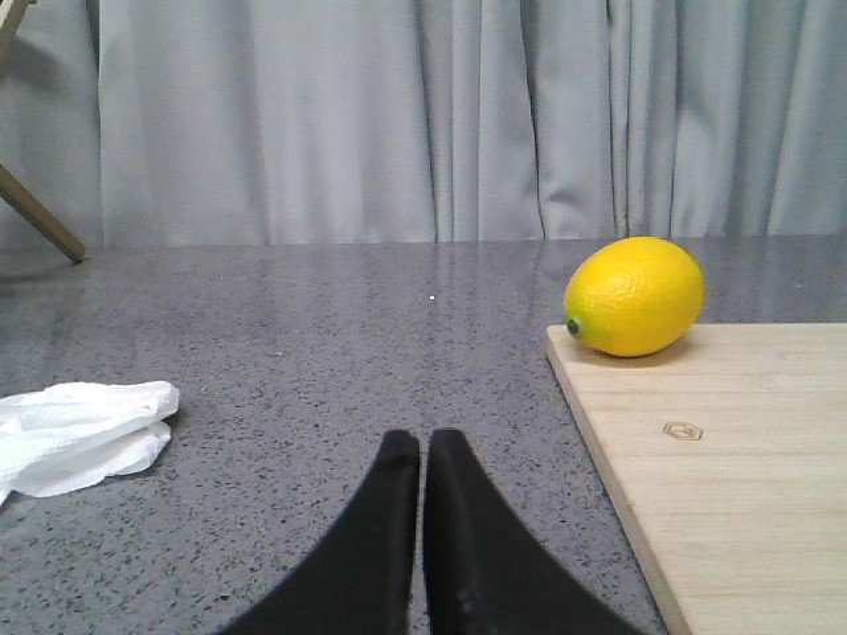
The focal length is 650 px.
Which side of the tissue, left or right, should a spoon go if it must sit between the tissue and the yellow lemon in the picture? -> Right
For a person standing where the camera is and facing the same way, which hand, right or left, is nearer to the wooden board at 716,433? -> Right
Which direction in the camera image, right or left, would you advise sending the gripper so it ends up nearer the yellow lemon? -> Right
Hit the wooden board at 716,433 from its left side, as seen in the image: would it move toward the picture's middle? -> No
